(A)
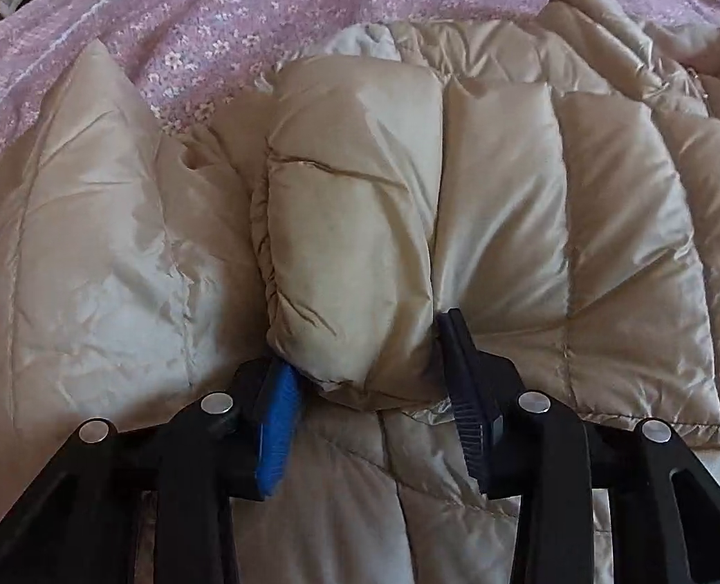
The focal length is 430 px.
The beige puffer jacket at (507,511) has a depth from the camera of 9.0 cm.
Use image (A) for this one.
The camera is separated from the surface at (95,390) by 7.9 cm.
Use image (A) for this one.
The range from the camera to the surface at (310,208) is 9.8 cm.
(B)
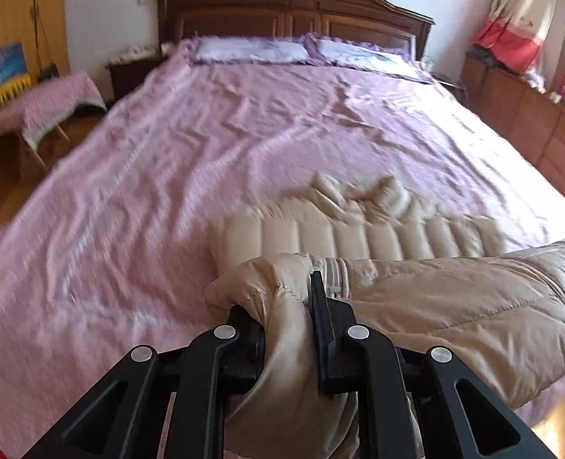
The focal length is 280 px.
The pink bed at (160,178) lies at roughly 50.9 cm from the camera.
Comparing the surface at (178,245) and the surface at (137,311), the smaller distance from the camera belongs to the surface at (137,311).
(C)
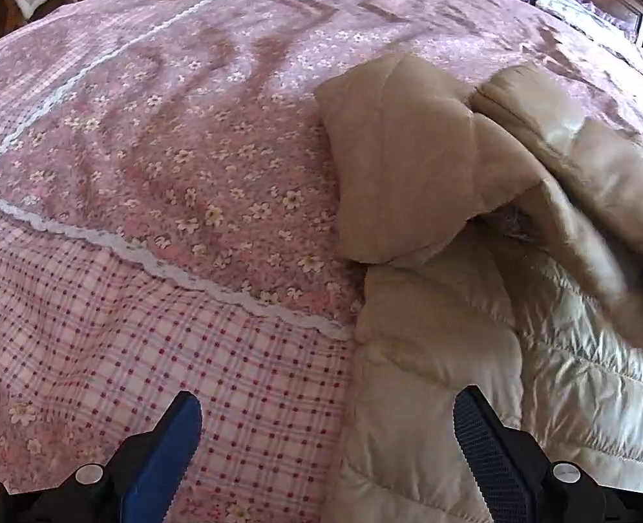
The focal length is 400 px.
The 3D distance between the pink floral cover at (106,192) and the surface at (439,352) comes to 18.6 cm.
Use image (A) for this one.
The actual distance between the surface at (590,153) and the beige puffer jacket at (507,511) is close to 11.1 cm.
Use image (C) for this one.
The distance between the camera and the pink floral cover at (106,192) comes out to 19.3 cm.
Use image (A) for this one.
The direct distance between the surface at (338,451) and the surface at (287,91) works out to 9.7 cm.
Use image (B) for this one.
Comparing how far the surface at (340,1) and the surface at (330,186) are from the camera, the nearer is the surface at (330,186).
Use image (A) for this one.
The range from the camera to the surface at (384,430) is 10.4 cm.
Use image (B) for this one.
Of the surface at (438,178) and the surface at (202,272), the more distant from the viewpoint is the surface at (438,178).
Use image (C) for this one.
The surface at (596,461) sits 12.8 cm from the camera.
